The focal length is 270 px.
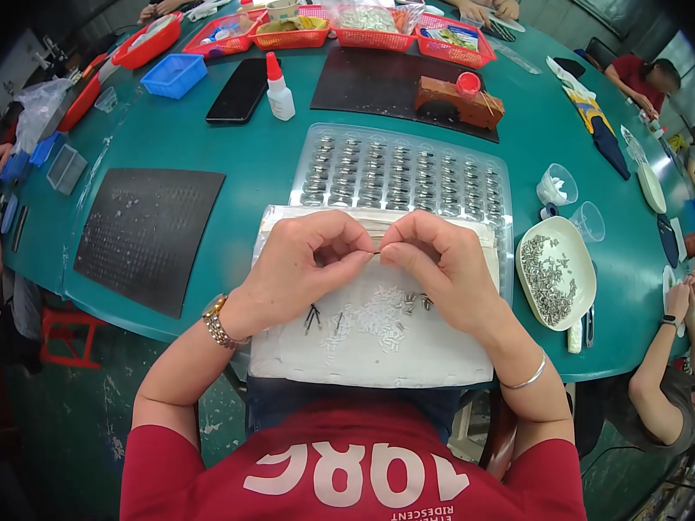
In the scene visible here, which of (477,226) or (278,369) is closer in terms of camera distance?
(278,369)

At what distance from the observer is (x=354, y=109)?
1.168ft

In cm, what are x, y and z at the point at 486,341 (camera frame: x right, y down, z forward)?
(12.3, 7.0, 20.4)

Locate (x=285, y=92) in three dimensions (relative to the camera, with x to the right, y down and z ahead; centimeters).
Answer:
(-8.5, -23.3, 30.9)

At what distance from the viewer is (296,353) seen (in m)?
0.244

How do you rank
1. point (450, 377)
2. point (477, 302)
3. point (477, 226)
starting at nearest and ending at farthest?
point (477, 302), point (450, 377), point (477, 226)

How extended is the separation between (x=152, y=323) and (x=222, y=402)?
2.891ft

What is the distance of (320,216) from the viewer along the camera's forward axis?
20.7 cm

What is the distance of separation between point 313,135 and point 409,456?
0.383m

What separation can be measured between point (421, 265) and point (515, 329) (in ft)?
0.360

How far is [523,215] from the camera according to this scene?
1.098 feet

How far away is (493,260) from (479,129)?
0.774ft

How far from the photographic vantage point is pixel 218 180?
32.4cm

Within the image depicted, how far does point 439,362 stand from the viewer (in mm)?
240

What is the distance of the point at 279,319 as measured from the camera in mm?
208

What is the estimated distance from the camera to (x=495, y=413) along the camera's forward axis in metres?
0.315

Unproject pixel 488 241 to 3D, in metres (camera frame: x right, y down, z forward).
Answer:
(0.159, -0.024, 0.272)

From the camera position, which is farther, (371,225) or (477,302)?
(371,225)

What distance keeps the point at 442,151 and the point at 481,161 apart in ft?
0.186

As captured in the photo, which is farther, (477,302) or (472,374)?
(472,374)

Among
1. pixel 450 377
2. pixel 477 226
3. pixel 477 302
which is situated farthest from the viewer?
pixel 477 226

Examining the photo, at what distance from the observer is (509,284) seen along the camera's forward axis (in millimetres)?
272

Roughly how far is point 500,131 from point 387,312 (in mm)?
364
